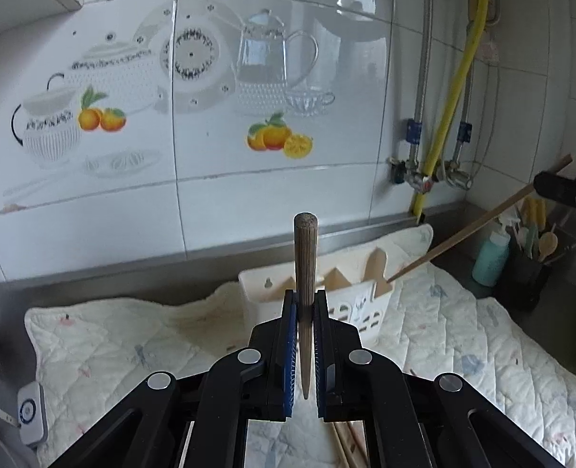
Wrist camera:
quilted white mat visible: Yep.
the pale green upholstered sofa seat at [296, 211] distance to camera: No pale green upholstered sofa seat in view.
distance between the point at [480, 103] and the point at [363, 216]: 0.41 meters.
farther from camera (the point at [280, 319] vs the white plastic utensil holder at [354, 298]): The white plastic utensil holder at [354, 298].
